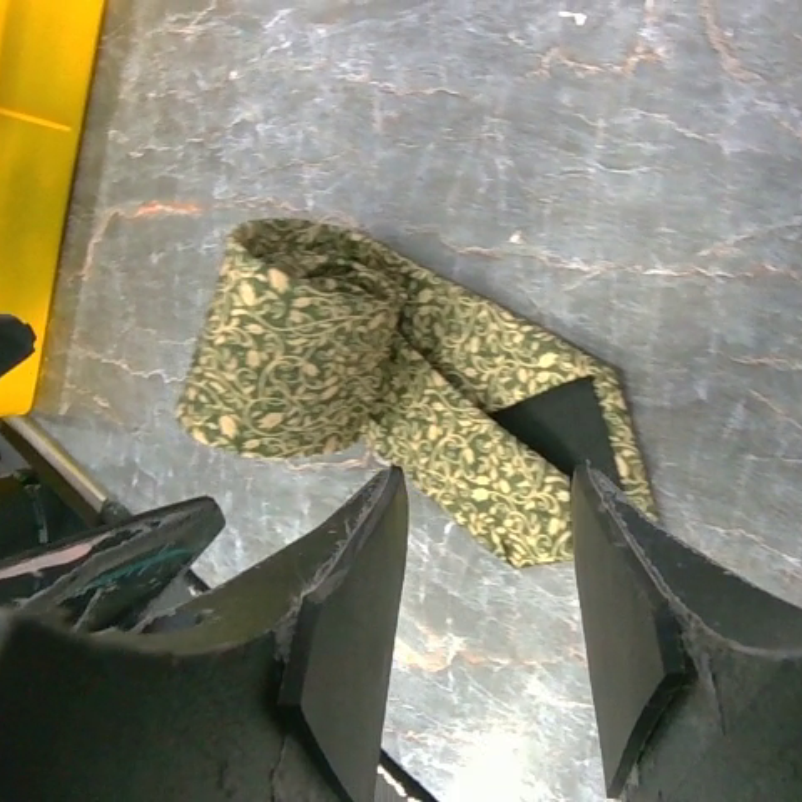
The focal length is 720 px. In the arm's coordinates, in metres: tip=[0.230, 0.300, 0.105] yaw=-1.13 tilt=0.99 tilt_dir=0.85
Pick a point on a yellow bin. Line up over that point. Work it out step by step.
Yellow bin: at (14, 126)
Going straight down, the gripper lands at: (644, 452)
Offset right in the image ≈ -0.317 m
Offset up in the image ≈ 0.154 m
Image right, in the arm's axes = (cos(yaw), sin(yaw)) = (cos(-1.13), sin(-1.13)) = (0.427, -0.904)
Image up, in the arm's axes = (-sin(yaw), cos(yaw)) = (0.904, 0.427)
Move = offset right × image right + offset up × image up = -0.317 × (0.427, -0.904) + 0.154 × (0.904, 0.427) = (0.004, 0.352) m
Goal = tip + move = (0.230, 0.300) + (0.004, 0.352) = (0.234, 0.652) m
Length of the move = √(0.004² + 0.352²) = 0.352 m
Lined up to begin with (within 0.02 m)? 0.352 ≥ 0.02, so no
